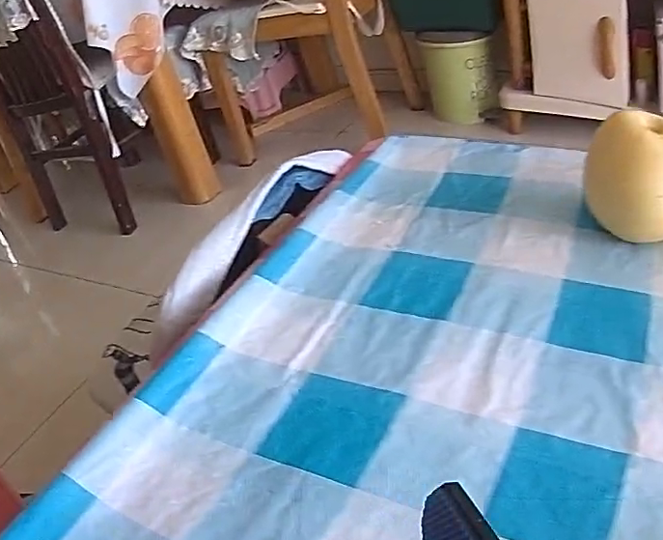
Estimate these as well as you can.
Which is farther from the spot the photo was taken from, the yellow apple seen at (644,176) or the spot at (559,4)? The spot at (559,4).
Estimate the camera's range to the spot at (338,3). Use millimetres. Looks like 1274 millimetres.
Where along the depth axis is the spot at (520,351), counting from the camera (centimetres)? I'd estimate 29.2 centimetres.
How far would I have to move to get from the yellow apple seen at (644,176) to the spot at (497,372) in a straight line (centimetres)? Around 14.7 centimetres.
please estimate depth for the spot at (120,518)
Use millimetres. The camera is 246 millimetres from the spot at (120,518).
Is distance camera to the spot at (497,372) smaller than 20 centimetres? No
